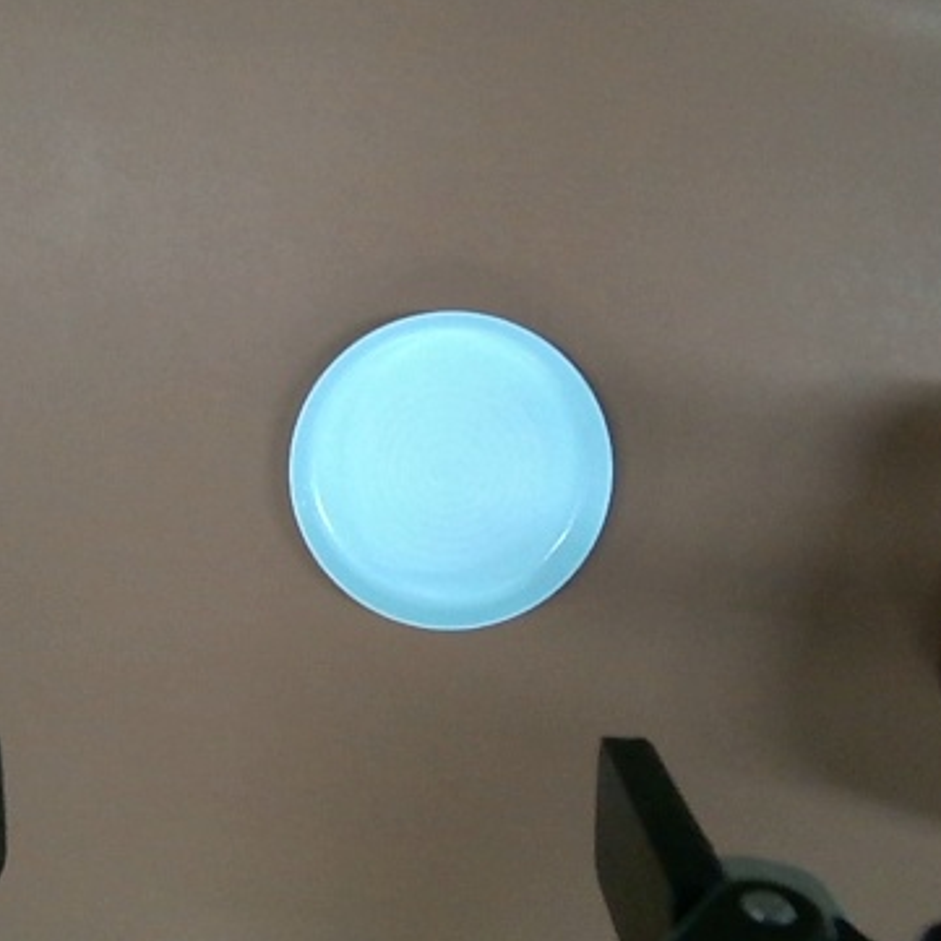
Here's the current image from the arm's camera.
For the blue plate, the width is 186 mm.
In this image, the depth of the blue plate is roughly 594 mm.
